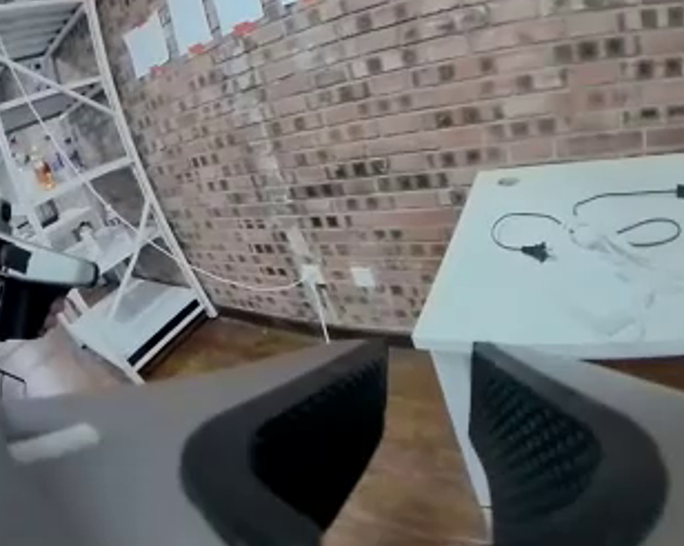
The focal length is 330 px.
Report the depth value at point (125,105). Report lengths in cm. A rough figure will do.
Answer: 150 centimetres
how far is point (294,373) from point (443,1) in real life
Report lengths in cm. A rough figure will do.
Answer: 89 centimetres
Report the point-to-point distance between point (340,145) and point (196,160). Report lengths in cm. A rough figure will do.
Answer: 76 centimetres
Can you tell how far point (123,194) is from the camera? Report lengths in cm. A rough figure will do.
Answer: 196 centimetres
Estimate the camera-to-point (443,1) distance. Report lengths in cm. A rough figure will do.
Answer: 61 centimetres
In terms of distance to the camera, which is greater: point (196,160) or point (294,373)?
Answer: point (196,160)
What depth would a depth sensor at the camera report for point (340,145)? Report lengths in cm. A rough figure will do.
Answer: 102 centimetres
